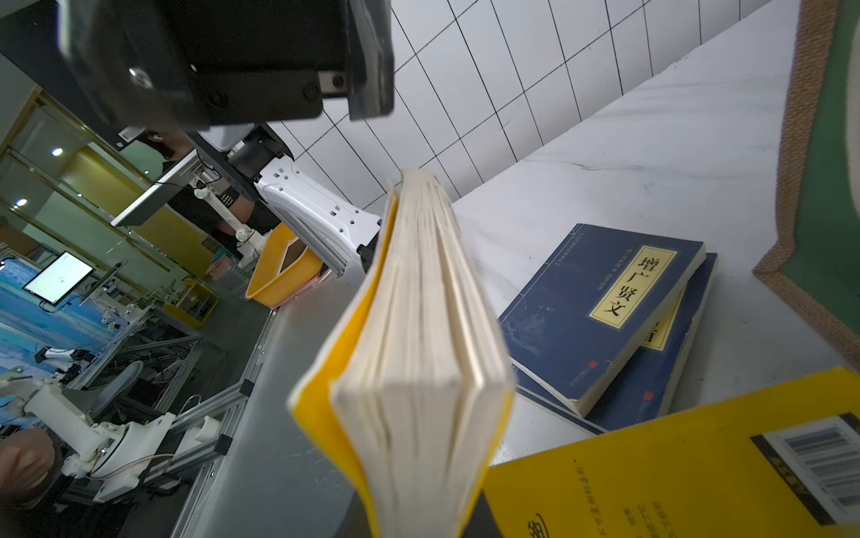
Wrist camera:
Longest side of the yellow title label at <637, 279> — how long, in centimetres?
close to 9.1 cm
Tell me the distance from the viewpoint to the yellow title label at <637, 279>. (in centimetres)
Its depth is about 28.8 cm.
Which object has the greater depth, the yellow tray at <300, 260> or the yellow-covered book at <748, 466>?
The yellow tray is deeper.
